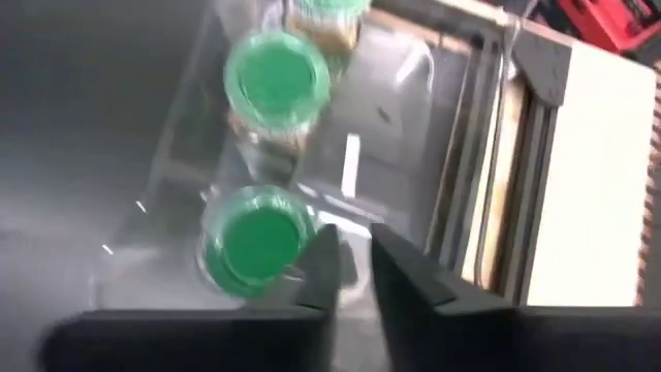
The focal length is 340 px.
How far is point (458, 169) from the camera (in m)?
0.267
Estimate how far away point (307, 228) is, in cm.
14.2
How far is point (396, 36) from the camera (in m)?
0.279
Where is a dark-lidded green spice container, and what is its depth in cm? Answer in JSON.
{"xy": [260, 222], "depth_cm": 13.8}
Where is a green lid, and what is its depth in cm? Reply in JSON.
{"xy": [276, 68], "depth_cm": 14.2}
